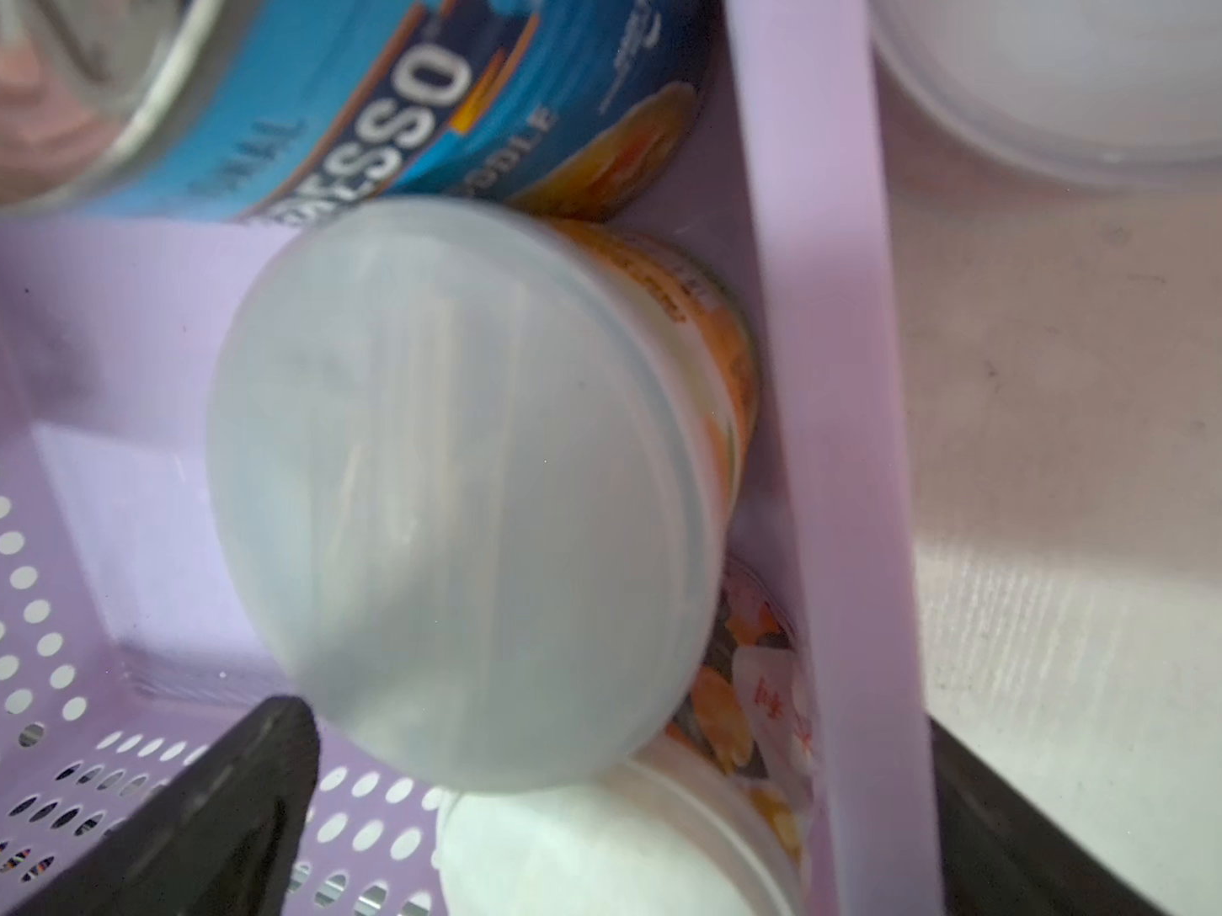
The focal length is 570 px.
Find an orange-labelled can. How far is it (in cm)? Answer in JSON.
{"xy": [454, 475], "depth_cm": 7.1}
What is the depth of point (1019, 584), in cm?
13.1
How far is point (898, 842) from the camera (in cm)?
6.6
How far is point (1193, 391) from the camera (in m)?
0.112
